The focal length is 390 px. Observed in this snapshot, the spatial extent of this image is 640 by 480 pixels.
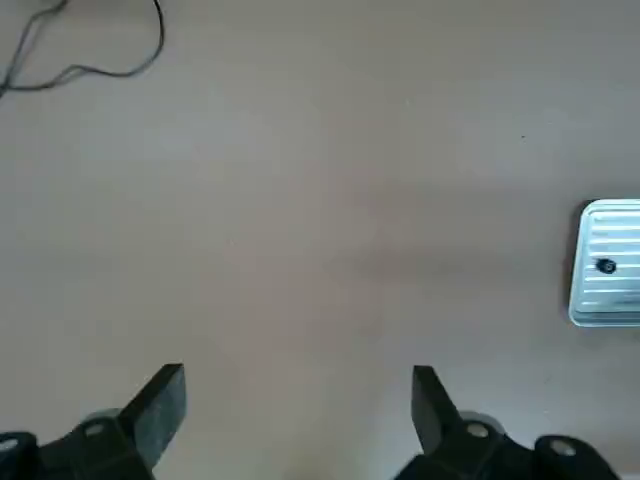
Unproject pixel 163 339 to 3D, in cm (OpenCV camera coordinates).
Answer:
(-25.3, 15.0, 61.8)

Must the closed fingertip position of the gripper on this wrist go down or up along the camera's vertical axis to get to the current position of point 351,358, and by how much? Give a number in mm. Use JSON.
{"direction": "down", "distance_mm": 131}

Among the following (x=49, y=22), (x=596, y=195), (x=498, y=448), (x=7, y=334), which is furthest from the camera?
(x=7, y=334)

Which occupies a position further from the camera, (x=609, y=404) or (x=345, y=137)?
(x=609, y=404)

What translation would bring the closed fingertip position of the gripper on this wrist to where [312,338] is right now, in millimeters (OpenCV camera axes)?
(-6, 97, 461)

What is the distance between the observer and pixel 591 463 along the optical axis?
8.4cm

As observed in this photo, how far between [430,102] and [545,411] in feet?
1.770

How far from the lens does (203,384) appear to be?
0.635 metres

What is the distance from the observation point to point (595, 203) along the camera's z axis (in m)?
0.561

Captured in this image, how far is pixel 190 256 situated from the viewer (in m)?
0.588

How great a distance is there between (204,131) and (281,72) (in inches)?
5.35

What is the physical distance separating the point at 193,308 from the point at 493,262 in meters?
0.469

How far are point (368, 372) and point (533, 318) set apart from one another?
0.276m

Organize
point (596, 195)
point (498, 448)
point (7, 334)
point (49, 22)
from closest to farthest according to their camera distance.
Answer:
point (498, 448), point (49, 22), point (596, 195), point (7, 334)

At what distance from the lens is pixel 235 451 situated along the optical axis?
2.176 ft

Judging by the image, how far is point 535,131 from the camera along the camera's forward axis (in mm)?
549

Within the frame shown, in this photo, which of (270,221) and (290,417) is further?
(290,417)

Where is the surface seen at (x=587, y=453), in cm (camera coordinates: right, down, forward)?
(6.0, 4.7, 8.8)

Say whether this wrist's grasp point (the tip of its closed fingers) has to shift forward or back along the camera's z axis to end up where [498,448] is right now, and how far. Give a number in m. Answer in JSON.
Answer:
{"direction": "back", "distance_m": 0.066}

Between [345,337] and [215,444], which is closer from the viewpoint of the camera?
[345,337]

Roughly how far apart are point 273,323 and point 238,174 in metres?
0.235

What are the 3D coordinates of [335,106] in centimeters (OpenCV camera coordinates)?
(1.9, -19.5, 54.2)

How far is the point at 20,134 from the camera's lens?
0.550 meters

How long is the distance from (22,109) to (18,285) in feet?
0.869

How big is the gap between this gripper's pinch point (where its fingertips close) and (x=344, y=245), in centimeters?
43.4

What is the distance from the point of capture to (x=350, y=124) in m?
0.547

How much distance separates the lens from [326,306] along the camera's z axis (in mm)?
606
